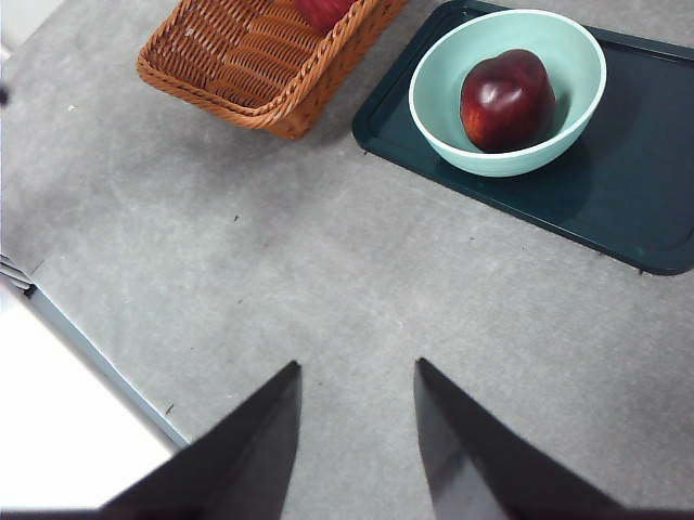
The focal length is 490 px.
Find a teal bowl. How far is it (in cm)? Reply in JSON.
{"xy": [434, 120], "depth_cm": 34.4}
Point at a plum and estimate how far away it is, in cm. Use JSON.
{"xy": [506, 98], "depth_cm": 30.9}
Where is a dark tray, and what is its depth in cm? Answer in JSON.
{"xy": [640, 217], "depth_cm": 30.5}
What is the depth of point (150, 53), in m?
0.446
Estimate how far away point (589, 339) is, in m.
0.289
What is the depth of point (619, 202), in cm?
31.3
